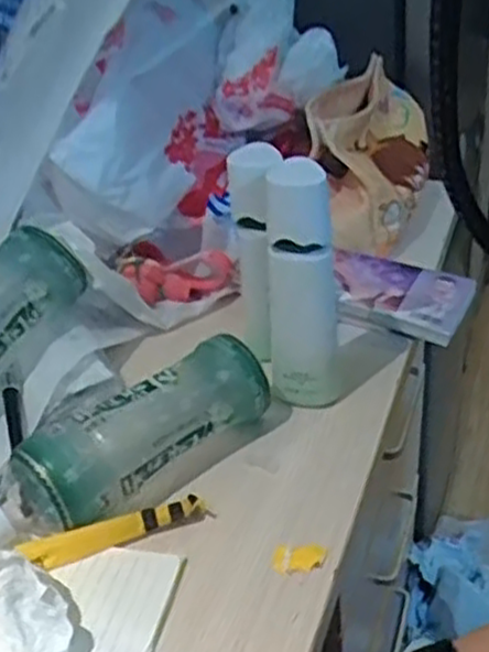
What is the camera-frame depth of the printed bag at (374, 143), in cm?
72.8
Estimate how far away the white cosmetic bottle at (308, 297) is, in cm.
53.3
